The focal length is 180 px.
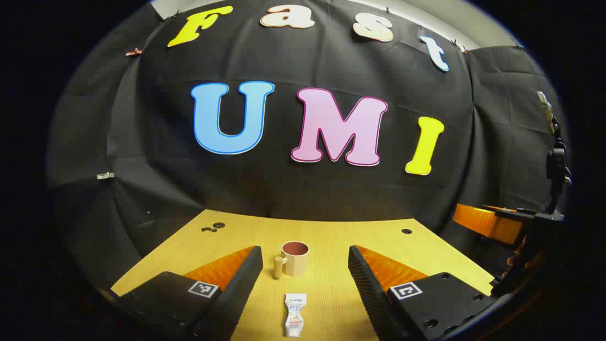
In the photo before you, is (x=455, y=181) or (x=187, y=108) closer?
(x=187, y=108)

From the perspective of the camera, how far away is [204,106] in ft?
1.984

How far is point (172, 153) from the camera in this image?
0.654m

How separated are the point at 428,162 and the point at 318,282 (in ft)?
2.559

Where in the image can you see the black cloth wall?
(314, 188)

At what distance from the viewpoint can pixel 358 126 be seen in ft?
2.198

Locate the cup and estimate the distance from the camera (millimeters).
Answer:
[294,258], 392 millimeters

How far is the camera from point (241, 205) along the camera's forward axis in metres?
0.788

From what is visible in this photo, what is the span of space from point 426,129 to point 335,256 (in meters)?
0.746

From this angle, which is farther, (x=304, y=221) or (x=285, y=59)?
(x=304, y=221)

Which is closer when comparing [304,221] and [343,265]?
[343,265]

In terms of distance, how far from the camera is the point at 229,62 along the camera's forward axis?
55.5cm

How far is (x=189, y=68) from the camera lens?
21.20 inches

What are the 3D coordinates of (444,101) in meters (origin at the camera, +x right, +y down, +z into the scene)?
(0.714, -0.401, 0.612)

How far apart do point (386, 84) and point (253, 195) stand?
80.6 cm

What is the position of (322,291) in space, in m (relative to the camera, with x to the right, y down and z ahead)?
(0.047, 0.354, 0.351)

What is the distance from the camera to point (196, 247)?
18.55 inches

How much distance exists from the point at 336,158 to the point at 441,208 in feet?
2.585

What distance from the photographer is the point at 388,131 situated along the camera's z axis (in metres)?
0.677

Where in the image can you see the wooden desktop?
(336,304)

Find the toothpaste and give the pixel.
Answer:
[295,314]
